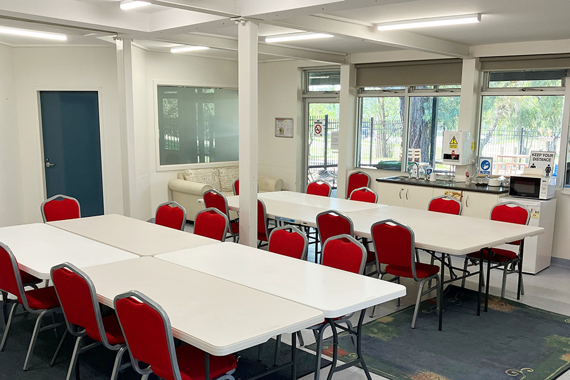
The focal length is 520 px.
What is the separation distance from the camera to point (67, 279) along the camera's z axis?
118 inches

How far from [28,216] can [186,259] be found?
5521 millimetres

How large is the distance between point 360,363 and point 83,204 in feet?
20.6

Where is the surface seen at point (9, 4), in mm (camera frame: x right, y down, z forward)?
(-2535, -1712, 4773)

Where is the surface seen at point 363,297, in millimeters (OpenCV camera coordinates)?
(444, 613, 2943)

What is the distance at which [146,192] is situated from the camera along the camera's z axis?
845 centimetres

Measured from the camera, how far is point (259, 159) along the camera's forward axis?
10.1m

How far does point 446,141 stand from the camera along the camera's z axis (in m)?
7.39

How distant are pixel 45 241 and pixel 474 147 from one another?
230 inches

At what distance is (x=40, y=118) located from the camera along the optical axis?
8.18m

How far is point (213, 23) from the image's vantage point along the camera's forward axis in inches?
199

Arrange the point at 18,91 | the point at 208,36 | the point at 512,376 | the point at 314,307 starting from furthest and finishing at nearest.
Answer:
the point at 18,91 > the point at 208,36 > the point at 512,376 > the point at 314,307

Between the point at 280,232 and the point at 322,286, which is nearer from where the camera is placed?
the point at 322,286

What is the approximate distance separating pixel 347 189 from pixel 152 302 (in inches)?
262

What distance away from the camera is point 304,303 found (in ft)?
9.36

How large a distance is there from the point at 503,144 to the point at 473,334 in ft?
12.4

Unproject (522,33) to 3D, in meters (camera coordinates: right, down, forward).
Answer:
(2.83, -1.85, 6.16)

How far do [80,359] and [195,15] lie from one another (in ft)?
11.0

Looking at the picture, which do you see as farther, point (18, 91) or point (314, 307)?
point (18, 91)

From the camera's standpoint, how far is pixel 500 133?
7375 millimetres

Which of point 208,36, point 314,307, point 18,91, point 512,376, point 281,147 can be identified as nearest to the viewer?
point 314,307

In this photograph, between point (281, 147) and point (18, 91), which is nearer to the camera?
point (18, 91)

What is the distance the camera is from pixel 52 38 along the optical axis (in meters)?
7.23
